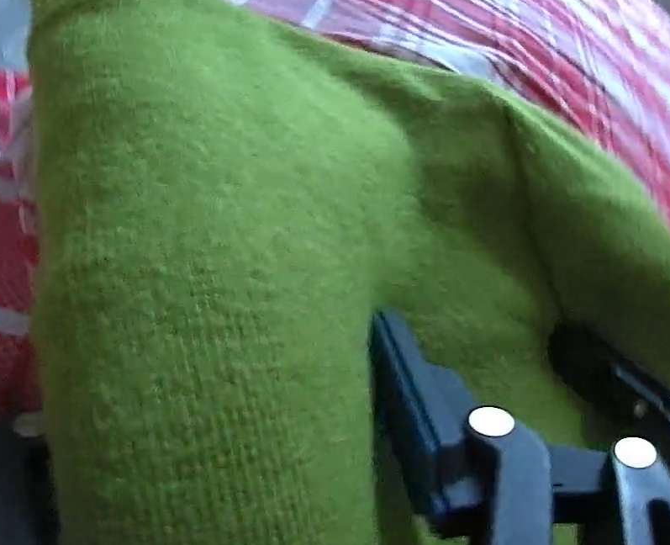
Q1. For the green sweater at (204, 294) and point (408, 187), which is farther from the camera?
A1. point (408, 187)

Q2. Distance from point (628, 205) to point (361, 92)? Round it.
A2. 4 inches

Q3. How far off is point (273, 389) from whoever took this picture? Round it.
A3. 3 inches

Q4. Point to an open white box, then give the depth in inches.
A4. not in view

